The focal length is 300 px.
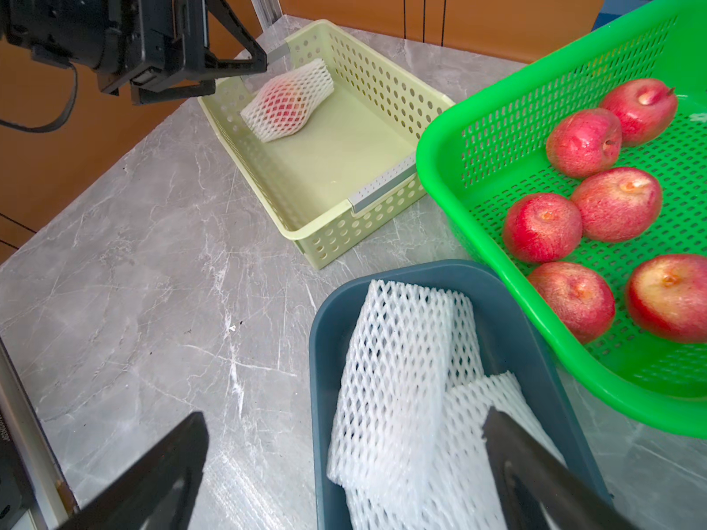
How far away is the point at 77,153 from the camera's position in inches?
20.09

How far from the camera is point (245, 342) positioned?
317 mm

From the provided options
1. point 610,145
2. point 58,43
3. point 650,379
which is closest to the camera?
point 58,43

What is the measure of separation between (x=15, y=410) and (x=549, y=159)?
65.0 centimetres

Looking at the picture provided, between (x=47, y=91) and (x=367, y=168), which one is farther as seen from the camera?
(x=47, y=91)

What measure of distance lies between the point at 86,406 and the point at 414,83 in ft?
1.598

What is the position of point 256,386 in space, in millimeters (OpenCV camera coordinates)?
(-96, 112, 295)

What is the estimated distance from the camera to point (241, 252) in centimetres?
37.1

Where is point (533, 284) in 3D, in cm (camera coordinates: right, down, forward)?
(14.6, 1.4, 24.5)

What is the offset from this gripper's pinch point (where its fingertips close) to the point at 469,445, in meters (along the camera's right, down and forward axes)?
(0.073, 0.054, 0.089)

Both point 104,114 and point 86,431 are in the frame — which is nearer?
point 86,431

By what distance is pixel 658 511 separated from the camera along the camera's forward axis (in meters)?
0.210

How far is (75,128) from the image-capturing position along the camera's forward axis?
495 mm

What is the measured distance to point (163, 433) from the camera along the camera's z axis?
29.1 cm

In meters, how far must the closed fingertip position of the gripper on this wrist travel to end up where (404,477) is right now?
0.105

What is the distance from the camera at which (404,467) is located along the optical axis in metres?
0.175

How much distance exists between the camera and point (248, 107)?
41.7cm

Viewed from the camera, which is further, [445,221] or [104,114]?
[104,114]

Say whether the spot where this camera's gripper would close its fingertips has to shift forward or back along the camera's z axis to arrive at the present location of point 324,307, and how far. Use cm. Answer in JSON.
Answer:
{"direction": "forward", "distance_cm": 14.9}

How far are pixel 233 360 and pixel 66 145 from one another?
50.1cm

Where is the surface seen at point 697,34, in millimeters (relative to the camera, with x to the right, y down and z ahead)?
(350, -219, 306)

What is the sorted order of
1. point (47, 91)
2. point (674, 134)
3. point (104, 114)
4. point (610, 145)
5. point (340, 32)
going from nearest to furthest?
1. point (610, 145)
2. point (674, 134)
3. point (340, 32)
4. point (47, 91)
5. point (104, 114)

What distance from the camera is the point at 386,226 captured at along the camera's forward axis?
0.348 metres

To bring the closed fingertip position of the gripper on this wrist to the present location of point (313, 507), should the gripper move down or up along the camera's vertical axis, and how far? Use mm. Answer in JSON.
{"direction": "down", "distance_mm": 135}

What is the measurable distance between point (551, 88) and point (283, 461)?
0.411 m

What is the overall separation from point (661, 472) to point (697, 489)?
0.063 feet

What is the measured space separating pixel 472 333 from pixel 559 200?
13.2 centimetres
